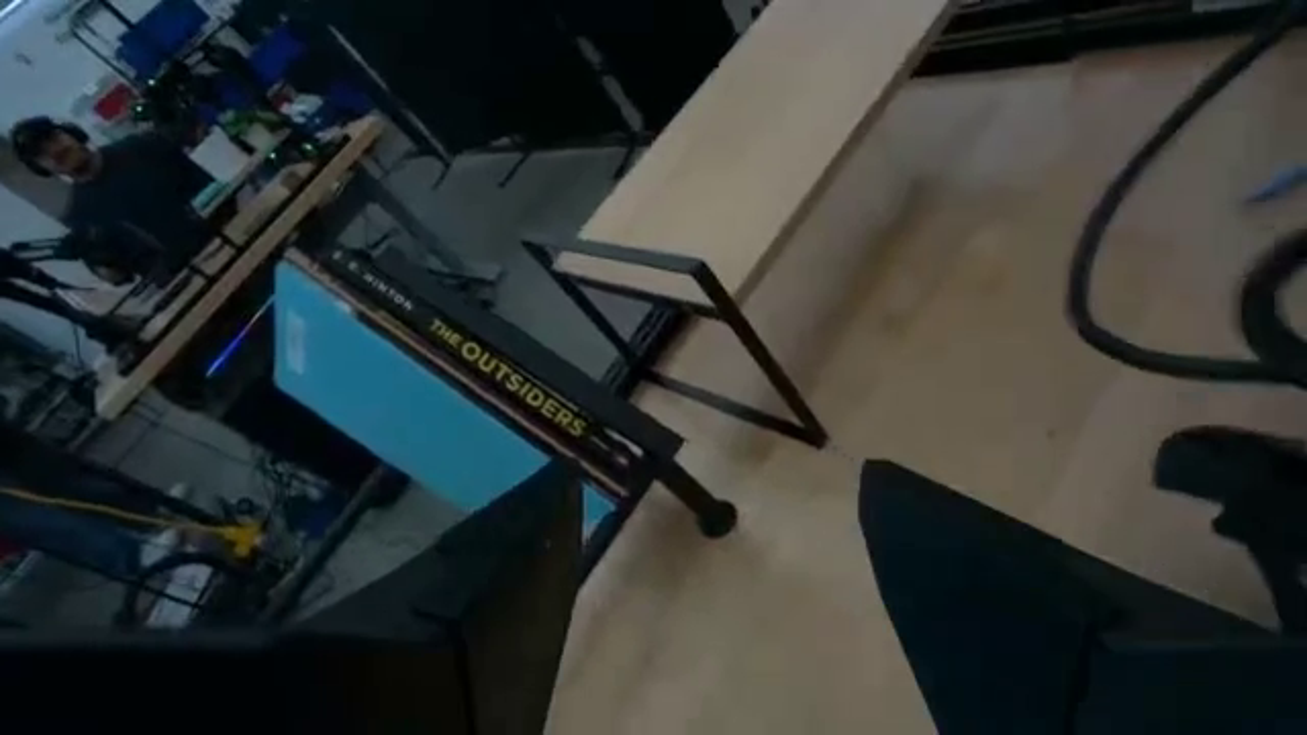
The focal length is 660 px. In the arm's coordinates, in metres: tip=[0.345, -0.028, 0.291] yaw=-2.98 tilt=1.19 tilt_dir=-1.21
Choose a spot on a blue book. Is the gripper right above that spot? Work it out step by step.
Blue book: pixel (442, 388)
Spot straight below the gripper: below the image
Error right in the image ≈ -0.195 m
Error up in the image ≈ 0.192 m
Image right, in the arm's axes = (cos(yaw), sin(yaw)) = (cos(-2.98), sin(-2.98)) = (-0.987, -0.161)
Image up, in the arm's axes = (-sin(yaw), cos(yaw)) = (0.161, -0.987)
Move = error right × image right + error up × image up = -0.195 × (-0.987, -0.161) + 0.192 × (0.161, -0.987) = (0.223, -0.158) m
Goal = tip + move = (0.345, -0.028) + (0.223, -0.158) = (0.568, -0.186) m
Distance to move = √(0.223² + (-0.158)²) = 0.273 m
Lined up (within 0.02 m)? 0.273 ≥ 0.02, so no
